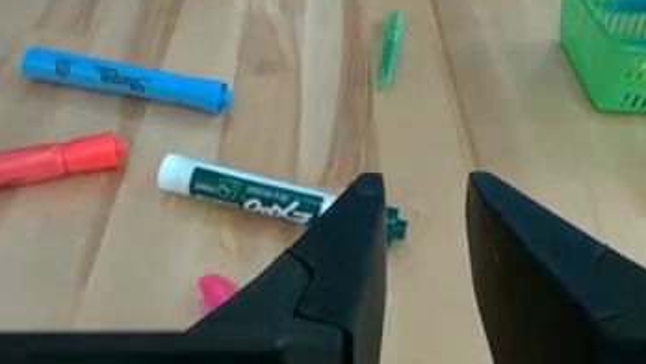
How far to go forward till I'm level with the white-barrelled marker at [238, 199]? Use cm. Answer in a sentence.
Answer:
Along the tool axis, the white-barrelled marker at [238, 199] sits beyond the tool tip by 15.2 cm.
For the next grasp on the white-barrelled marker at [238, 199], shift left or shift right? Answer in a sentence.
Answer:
Aligning the TCP with the white-barrelled marker at [238, 199] requires a shift to the left.
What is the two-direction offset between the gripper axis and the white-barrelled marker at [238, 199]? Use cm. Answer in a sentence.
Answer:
In the gripper's frame, pointing the fingers straight at the white-barrelled marker at [238, 199] calls for a shift of 7.7 cm to the left and 8.7 cm down.
